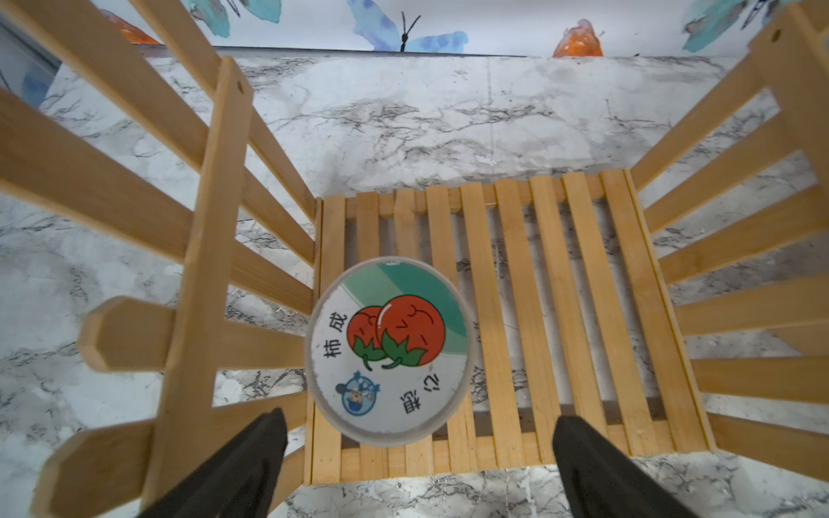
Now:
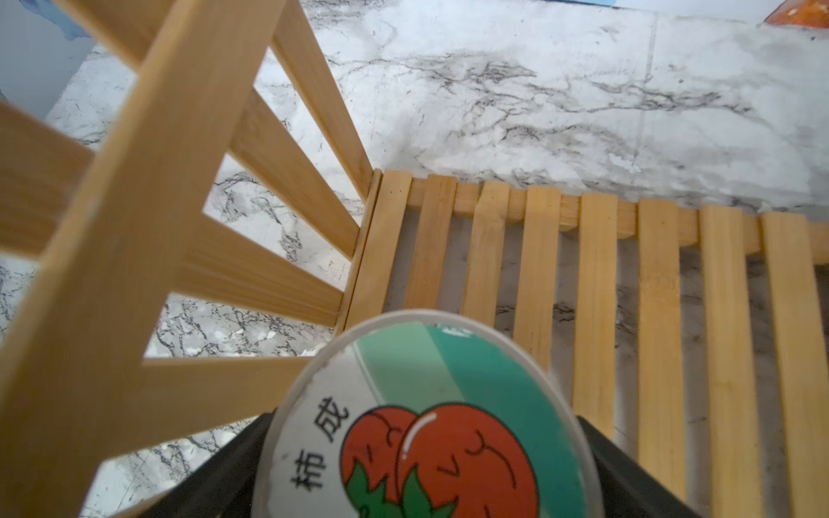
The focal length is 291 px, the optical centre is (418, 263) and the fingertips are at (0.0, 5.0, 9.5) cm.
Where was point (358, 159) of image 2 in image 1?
[303, 193]
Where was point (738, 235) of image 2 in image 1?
[551, 191]
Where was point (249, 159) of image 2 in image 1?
[246, 203]
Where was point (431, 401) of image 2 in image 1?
[387, 298]
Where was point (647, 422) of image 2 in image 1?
[521, 315]
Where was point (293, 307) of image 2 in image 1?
[284, 295]
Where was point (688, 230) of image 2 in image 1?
[525, 194]
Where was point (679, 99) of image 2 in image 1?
[511, 112]
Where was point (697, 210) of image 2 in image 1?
[528, 181]
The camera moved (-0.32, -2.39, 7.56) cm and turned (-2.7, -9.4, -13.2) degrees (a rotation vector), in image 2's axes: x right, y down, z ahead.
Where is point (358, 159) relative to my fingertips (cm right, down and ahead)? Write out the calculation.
In image 1: (303, 193)
Lens distortion: small, but non-square pixels can throw off triangulation
Depth ≈ 17.0 cm
Right of the camera ≈ -3.5 cm
Down from the camera ≈ -5.7 cm
From the fingertips = (right, down, depth) - fingertips = (-3.5, -5.7, 17.0) - (0.0, 5.0, 9.5) = (-3.5, -10.7, 7.5) cm
Would closing now pinch that exact spot? no
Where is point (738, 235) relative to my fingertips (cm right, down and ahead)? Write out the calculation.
In image 1: (551, 191)
Lens distortion: small
With the camera's turn undone = (551, 191) rotated by (2.7, 9.4, 13.2) degrees = (632, 210)
Disparity in x = 632 - 738 = -106 px
Pixels from centre = 632 - 418 = 214 px
Depth = (focal length · move right - pixels from centre · move ahead) / disparity = (291 · (-0.32) - 214 · 7.56) / (-106) = (-93.12 - 1617.84) / (-106) = -1710.96 / (-106) = 16.1 cm
Right of the camera = (x - centre x) · depth / focal length = (738 - 418) · 16.1 / 291 = 17.7 cm
Down from the camera = (y - centre y) · depth / focal length = (235 - 263) · 16.1 / 291 = -1.5 cm
From the fingertips = (right, down, depth) - fingertips = (17.7, -1.5, 16.1) - (0.0, 5.0, 9.5) = (17.7, -6.5, 6.6) cm
Would closing now pinch that exact spot? no
